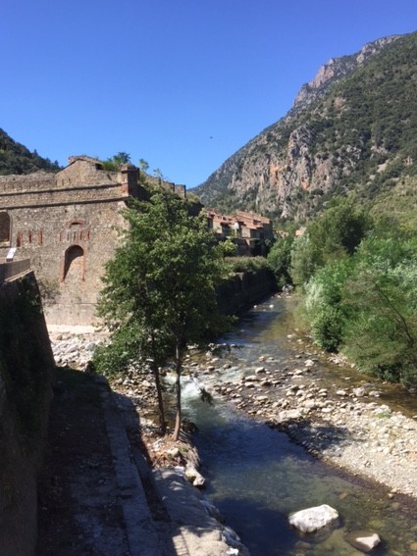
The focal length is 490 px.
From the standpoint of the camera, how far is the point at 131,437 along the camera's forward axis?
12899 millimetres

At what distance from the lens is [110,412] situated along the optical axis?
44.7 ft

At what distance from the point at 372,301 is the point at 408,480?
8.15 meters

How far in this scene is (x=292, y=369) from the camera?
20.7 m

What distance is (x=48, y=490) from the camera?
29.6 feet

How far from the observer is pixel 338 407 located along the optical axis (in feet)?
51.9

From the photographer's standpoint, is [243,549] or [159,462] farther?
[159,462]

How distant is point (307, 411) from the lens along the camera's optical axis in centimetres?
1588

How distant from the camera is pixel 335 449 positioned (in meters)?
13.0

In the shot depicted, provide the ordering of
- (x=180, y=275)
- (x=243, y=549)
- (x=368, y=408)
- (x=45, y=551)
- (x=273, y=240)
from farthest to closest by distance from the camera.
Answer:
(x=273, y=240), (x=368, y=408), (x=180, y=275), (x=243, y=549), (x=45, y=551)

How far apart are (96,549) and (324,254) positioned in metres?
36.6

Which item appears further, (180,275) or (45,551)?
(180,275)

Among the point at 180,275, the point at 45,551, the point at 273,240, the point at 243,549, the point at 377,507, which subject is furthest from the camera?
the point at 273,240

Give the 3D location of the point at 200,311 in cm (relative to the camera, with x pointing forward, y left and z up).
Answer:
(1277, 21, -88)

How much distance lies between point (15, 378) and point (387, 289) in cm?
1375

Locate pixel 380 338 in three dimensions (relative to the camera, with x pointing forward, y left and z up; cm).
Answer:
(1784, -628, -223)

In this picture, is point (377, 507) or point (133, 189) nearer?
point (377, 507)

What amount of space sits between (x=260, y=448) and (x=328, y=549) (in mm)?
4614

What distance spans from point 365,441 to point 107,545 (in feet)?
27.1

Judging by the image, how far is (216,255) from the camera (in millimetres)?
13028

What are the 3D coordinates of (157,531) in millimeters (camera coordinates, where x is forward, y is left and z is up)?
(8138, 860, -4283)

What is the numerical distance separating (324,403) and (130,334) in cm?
736

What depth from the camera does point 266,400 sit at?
1709cm
